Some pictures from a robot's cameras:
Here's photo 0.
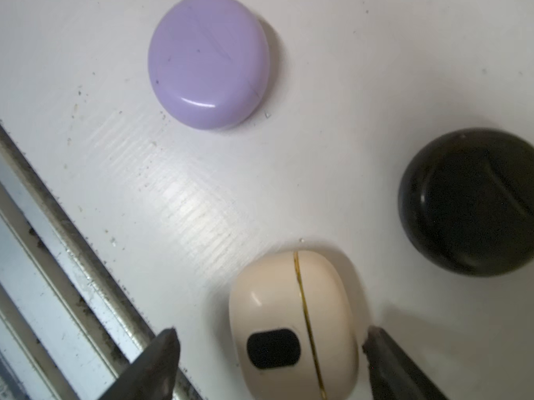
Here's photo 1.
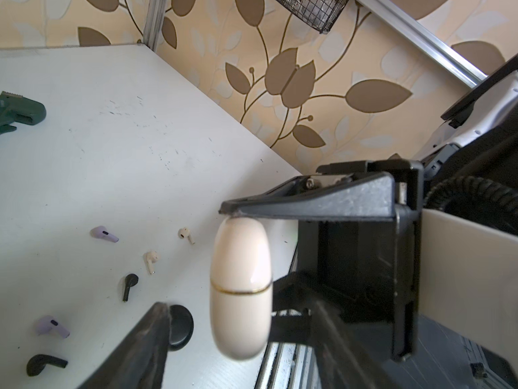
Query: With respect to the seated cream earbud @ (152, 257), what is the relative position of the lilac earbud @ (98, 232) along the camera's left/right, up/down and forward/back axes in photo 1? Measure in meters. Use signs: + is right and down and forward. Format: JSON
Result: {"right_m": -0.071, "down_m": -0.037, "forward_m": -0.013}
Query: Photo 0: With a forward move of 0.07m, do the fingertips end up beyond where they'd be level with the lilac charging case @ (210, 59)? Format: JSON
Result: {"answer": true}
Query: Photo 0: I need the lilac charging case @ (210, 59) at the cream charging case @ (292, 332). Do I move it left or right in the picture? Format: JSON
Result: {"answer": "right"}
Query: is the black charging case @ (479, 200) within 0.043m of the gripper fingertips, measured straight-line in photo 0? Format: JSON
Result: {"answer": false}
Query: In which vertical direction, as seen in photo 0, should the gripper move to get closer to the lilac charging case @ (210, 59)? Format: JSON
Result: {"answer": "up"}
